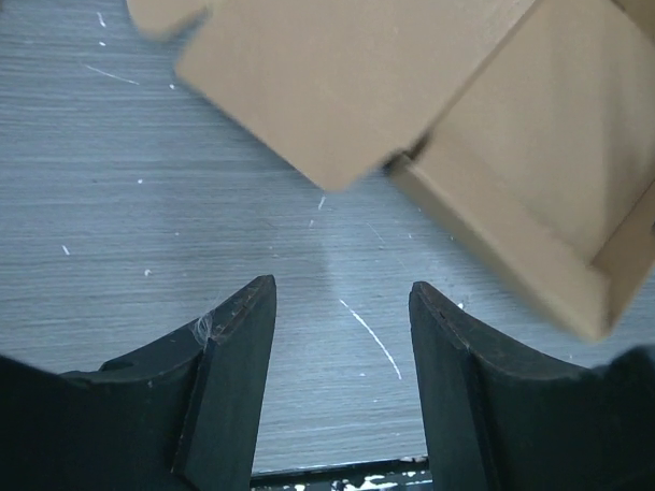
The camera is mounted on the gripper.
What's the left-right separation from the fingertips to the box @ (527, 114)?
right 153 mm
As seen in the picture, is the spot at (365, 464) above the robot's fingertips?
no
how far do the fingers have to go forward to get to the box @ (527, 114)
approx. 218 mm
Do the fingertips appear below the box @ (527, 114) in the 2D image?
yes
